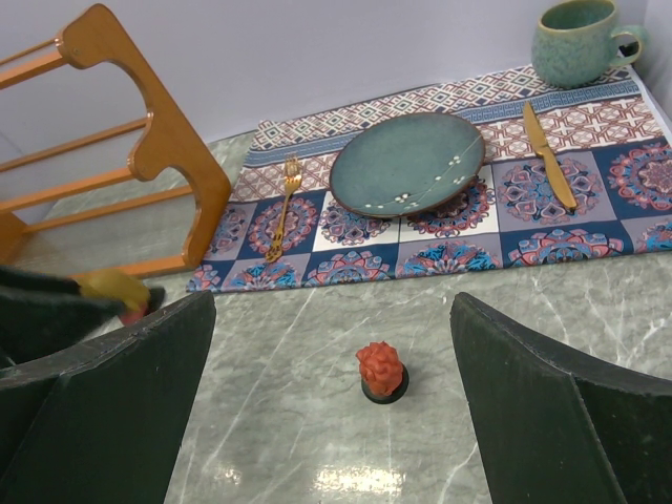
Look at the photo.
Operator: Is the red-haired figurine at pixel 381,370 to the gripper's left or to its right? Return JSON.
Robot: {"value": "right"}
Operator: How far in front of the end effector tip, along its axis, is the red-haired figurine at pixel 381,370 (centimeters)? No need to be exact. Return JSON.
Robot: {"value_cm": 7}
